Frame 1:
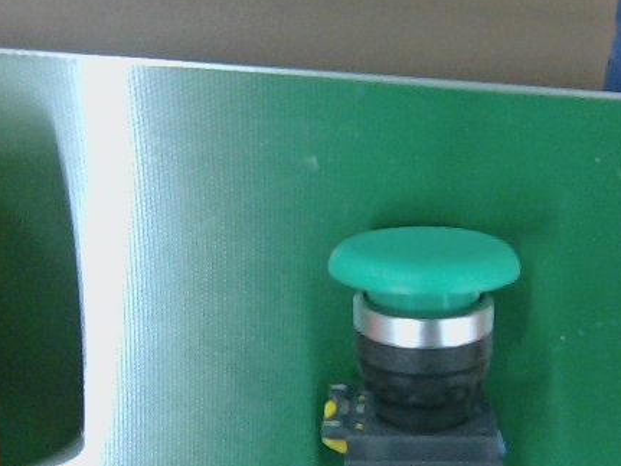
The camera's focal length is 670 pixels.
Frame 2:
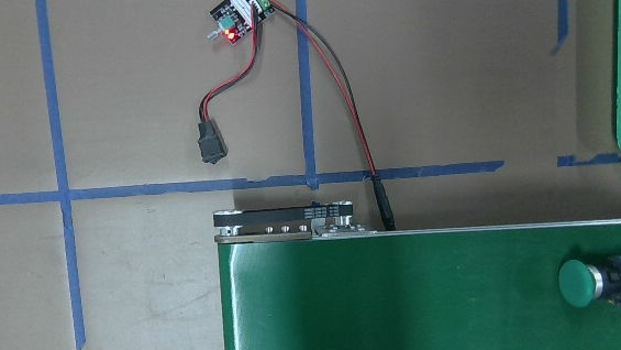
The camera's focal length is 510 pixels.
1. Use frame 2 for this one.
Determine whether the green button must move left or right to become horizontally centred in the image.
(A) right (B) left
(B) left
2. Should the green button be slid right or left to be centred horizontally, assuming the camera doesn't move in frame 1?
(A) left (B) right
(A) left
